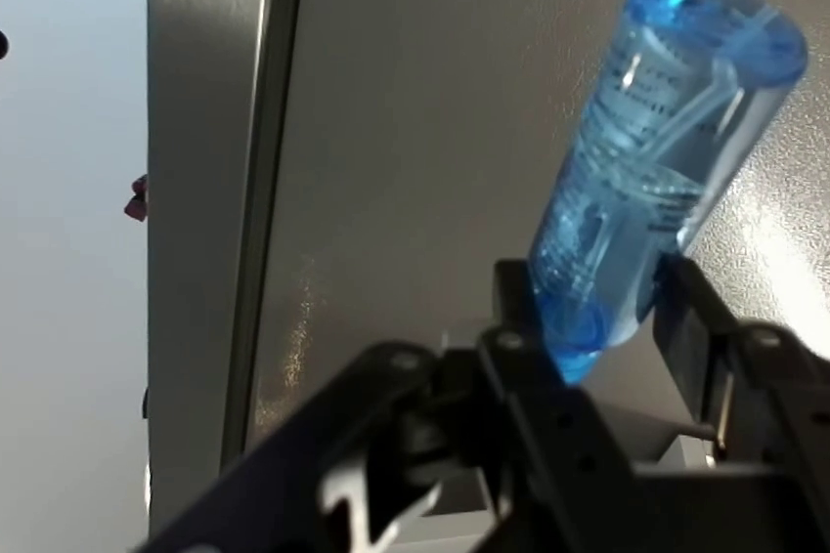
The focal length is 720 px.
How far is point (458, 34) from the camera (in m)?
0.41
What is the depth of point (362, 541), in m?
0.10
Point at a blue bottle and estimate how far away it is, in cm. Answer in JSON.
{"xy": [661, 137], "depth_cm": 13.1}
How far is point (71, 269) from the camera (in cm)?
214.0
